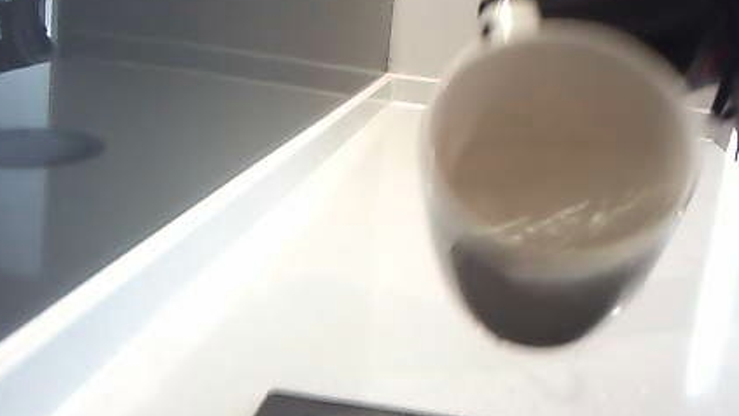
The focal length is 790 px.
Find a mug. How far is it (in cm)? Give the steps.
Pixel: (558, 149)
Opposite edges: (429, 113), (665, 239)
Size in the image = √((665 − 429)² + (239 − 113)²) = 268 px
Actual size ≈ 8.4 cm
Distance = focal length × actual size / size in the image = 790 × 8.4 / 268 = 24.8 cm
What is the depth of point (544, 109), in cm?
27.0
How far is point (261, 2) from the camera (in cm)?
75.1
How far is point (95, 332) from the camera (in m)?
0.481
